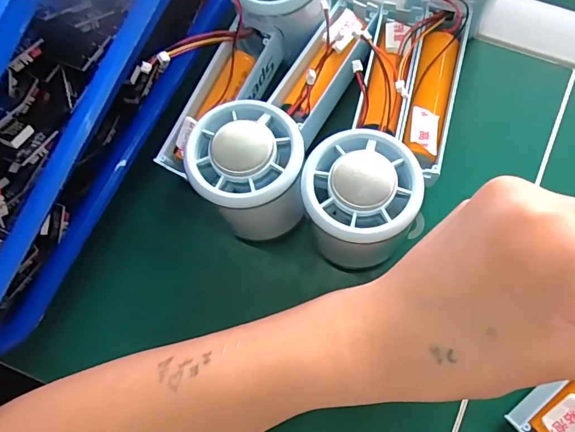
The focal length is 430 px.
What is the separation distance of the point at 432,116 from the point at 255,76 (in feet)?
0.339

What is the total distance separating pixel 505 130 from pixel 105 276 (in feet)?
0.844

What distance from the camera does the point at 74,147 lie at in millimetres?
226

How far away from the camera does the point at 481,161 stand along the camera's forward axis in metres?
0.258

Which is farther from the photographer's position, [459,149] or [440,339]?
[459,149]

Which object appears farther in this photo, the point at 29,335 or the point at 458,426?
the point at 29,335

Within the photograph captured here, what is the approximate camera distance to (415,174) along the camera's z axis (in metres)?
0.202

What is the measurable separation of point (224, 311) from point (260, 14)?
171 mm

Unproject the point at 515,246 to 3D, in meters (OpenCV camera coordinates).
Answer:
(0.073, 0.010, 0.130)

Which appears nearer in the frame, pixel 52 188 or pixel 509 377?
pixel 509 377

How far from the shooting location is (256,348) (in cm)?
18.2

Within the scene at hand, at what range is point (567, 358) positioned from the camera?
0.143 metres

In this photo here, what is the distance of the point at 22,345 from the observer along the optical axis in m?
0.246

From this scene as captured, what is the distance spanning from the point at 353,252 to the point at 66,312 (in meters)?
0.165

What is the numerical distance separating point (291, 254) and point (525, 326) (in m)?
0.144

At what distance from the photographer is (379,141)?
21.2 centimetres

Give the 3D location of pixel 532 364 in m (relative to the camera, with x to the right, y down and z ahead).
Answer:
(0.089, 0.054, 0.143)

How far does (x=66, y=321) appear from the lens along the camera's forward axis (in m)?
0.256

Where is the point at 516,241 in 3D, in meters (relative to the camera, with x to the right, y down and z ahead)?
(0.073, 0.008, 0.129)

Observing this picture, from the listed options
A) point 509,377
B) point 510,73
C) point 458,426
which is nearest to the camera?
point 509,377

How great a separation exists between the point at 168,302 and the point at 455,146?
0.659ft

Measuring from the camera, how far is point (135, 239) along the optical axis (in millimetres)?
264

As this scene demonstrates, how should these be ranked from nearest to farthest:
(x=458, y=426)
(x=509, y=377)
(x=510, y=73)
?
(x=509, y=377) < (x=458, y=426) < (x=510, y=73)
